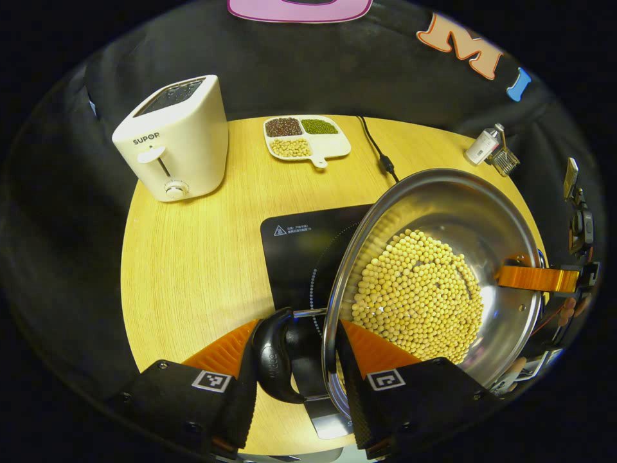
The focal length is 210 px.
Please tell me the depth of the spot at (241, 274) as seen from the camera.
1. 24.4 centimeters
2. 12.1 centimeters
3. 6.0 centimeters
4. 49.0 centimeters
1. 24.4 centimeters
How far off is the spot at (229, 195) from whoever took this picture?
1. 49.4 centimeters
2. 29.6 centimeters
2. 29.6 centimeters
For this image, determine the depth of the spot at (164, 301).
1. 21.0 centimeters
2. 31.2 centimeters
1. 21.0 centimeters
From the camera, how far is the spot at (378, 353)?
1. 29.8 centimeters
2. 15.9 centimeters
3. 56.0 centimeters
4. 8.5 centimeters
4. 8.5 centimeters
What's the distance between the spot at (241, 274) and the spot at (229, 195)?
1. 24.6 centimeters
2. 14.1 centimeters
2. 14.1 centimeters
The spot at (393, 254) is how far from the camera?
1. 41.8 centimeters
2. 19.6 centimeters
2. 19.6 centimeters
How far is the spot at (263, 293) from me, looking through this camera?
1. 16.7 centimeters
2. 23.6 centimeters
2. 23.6 centimeters
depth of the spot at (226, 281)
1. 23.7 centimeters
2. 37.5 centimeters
1. 23.7 centimeters
